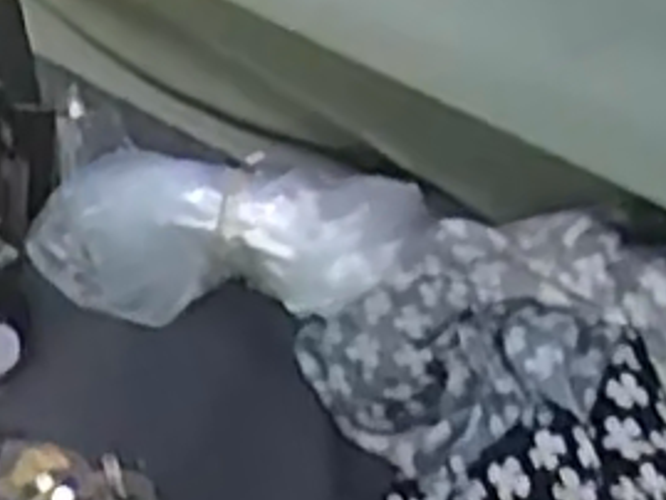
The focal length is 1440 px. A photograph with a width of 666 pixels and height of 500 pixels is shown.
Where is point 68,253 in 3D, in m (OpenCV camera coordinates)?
(-0.133, 0.002, 0.712)

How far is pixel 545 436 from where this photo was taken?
56.5 centimetres

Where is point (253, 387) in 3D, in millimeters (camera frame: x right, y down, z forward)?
(-37, 64, 672)

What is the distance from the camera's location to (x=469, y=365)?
2.107ft

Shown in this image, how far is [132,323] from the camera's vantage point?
700 millimetres

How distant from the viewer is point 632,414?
59.3 centimetres

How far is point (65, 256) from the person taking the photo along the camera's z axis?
71.2cm

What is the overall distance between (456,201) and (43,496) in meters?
0.300

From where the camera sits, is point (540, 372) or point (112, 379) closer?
point (540, 372)

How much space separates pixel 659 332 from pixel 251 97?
1.230ft

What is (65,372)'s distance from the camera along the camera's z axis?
68.1 centimetres

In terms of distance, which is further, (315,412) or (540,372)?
(315,412)

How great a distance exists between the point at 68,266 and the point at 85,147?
0.065m

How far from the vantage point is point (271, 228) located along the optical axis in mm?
698

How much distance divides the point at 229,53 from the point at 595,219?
0.324 metres

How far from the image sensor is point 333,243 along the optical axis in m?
0.680

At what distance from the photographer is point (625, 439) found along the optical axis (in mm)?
583

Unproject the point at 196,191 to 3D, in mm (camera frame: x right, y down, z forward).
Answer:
(-67, -29, 708)

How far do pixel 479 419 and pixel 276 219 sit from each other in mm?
157

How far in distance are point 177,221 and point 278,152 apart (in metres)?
0.215

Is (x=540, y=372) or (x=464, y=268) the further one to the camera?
(x=464, y=268)
